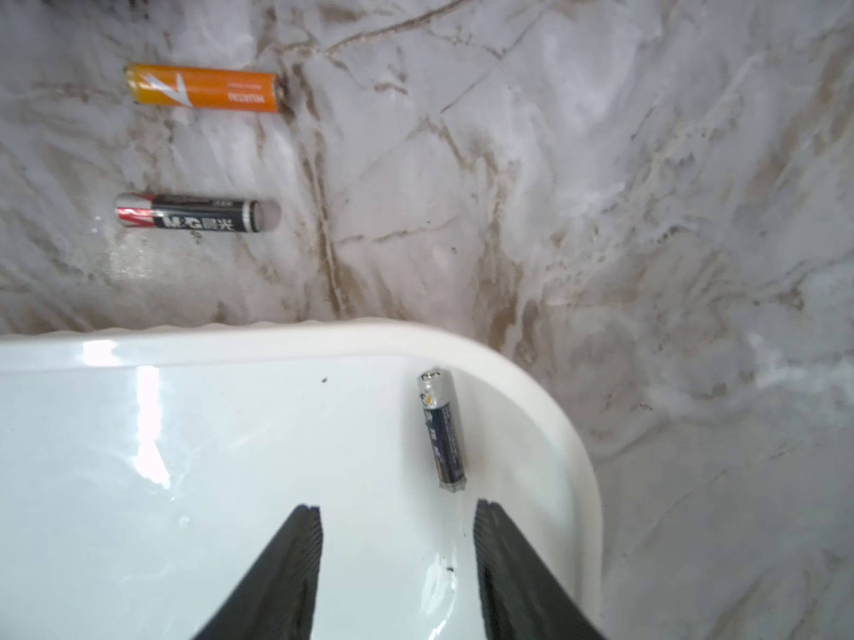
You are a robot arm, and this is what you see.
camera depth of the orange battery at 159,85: 4.2 inches
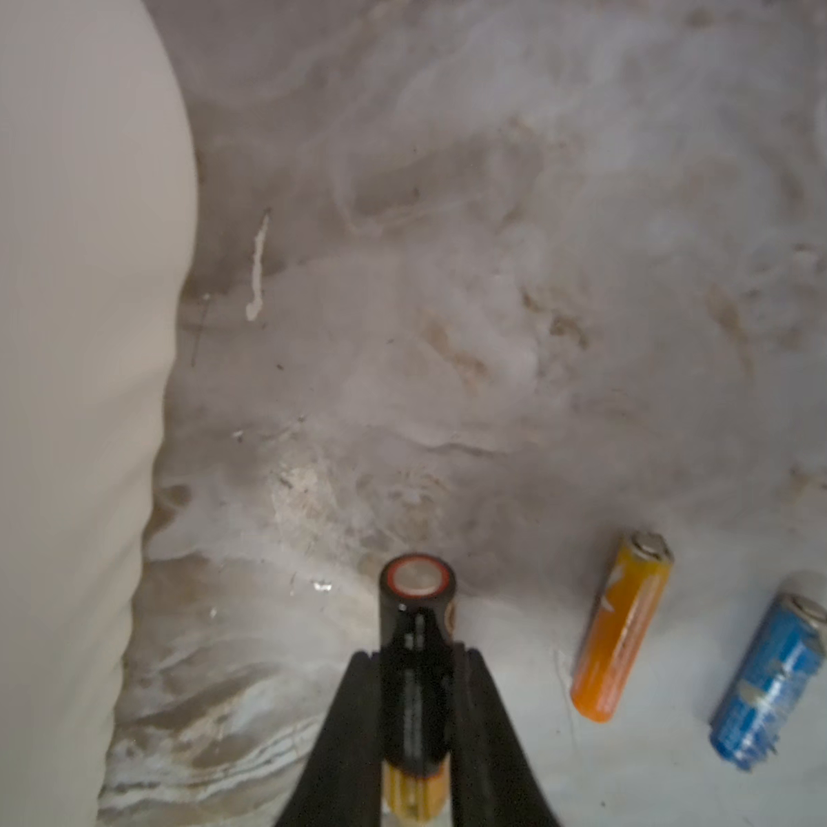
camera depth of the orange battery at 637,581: 3.8 inches
